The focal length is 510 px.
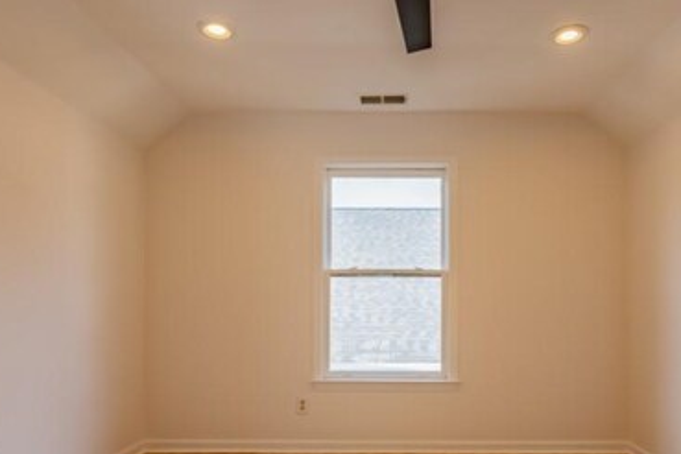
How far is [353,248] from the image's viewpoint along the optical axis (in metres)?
3.95

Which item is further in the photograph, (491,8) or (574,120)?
(574,120)

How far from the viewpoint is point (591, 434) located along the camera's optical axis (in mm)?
3494

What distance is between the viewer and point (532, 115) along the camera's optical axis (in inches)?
151

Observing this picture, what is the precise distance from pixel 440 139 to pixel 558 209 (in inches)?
40.4

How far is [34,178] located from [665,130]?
12.2ft

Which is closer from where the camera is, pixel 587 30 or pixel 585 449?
pixel 587 30

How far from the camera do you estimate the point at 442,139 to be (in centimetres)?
387

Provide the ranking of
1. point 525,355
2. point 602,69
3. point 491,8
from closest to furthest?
1. point 491,8
2. point 602,69
3. point 525,355

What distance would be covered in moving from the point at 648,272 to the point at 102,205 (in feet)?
12.0

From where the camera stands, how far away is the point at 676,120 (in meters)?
3.09

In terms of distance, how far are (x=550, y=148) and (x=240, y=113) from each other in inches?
91.8

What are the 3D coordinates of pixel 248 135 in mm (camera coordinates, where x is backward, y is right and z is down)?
(-3996, -669, -664)

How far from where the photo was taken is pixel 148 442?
3786mm

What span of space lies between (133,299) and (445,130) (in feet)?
8.46

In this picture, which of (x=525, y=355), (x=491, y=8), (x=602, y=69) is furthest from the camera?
(x=525, y=355)

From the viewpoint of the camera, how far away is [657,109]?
10.3 feet

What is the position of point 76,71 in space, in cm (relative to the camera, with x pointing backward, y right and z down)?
(-297, -139, -81)

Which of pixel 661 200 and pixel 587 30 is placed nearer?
pixel 587 30

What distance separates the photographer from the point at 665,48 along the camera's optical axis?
2675mm

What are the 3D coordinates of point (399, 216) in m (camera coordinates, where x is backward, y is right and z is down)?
(-3.95, 0.47, -0.07)

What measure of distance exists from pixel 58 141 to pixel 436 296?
261cm

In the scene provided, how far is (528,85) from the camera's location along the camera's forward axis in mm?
3349
